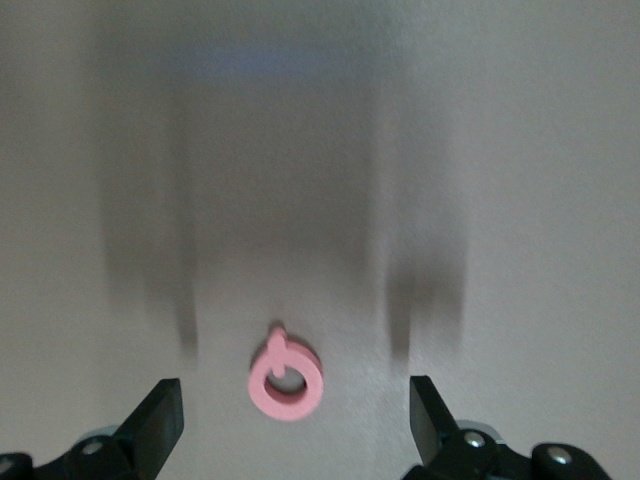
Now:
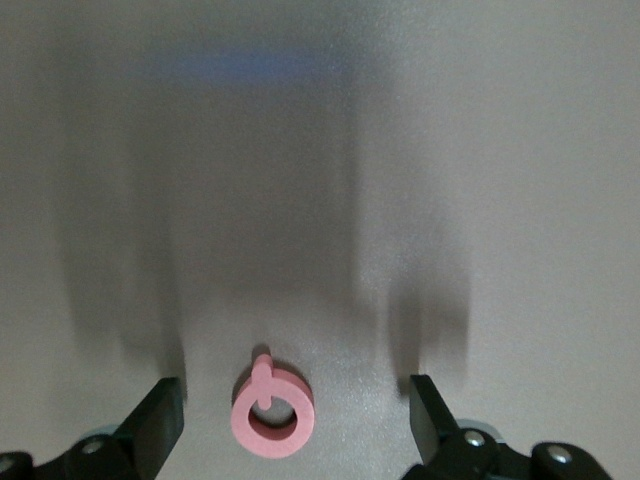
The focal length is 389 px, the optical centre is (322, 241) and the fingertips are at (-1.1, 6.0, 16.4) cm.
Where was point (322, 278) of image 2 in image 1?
[333, 262]
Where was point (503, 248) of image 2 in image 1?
[501, 239]
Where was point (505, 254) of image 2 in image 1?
[502, 245]
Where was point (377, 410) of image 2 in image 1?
[379, 383]
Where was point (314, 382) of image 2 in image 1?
[323, 354]
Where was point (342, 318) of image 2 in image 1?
[350, 300]
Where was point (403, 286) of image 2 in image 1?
[407, 272]
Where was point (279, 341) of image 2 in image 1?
[293, 317]
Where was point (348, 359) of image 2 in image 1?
[354, 336]
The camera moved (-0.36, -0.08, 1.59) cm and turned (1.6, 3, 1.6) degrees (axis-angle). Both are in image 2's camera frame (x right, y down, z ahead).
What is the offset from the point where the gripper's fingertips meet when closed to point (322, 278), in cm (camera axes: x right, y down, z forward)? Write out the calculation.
Match in image 1: (333, 262)
Lens distortion: small
With the camera's turn undone = (333, 262) rotated by (-1.6, -3, -1.6) degrees = (313, 273)
Disparity in x = 313 - 322 = -9 px, too small to triangulate
Depth by eye ≈ 14.9 cm
Right of the camera = (x - centre x) * depth / focal length = (322 - 322) * 14.9 / 389 = 0.0 cm
Down from the camera = (y - centre y) * depth / focal length = (278 - 241) * 14.9 / 389 = 1.4 cm
From the fingertips = (right, down, depth) - fingertips = (0.0, 1.4, 14.9) - (-1.1, 6.0, 16.4) = (1.1, -4.6, -1.5) cm
Between the fingers? no
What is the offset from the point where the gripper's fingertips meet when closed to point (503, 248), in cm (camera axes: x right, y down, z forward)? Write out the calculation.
Match in image 1: (501, 239)
Lens distortion: small
With the camera's turn undone = (501, 239) rotated by (-1.6, -3, -1.6) degrees = (477, 245)
Disparity in x = 477 - 503 = -26 px
Pixels from centre = 477 - 322 = 155 px
Depth = (focal length * move right - pixels from centre * move ahead) / disparity = (389 * (-0.36) - 155 * 1.59) / (-26) = (-140.04 - 246.45) / (-26) = -386.49 / (-26) = 14.9 cm
Right of the camera = (x - centre x) * depth / focal length = (503 - 322) * 14.9 / 389 = 6.9 cm
Down from the camera = (y - centre y) * depth / focal length = (248 - 241) * 14.9 / 389 = 0.3 cm
From the fingertips = (right, down, depth) - fingertips = (6.9, 0.3, 14.9) - (-1.1, 6.0, 16.4) = (8.0, -5.7, -1.5) cm
Between the fingers? no
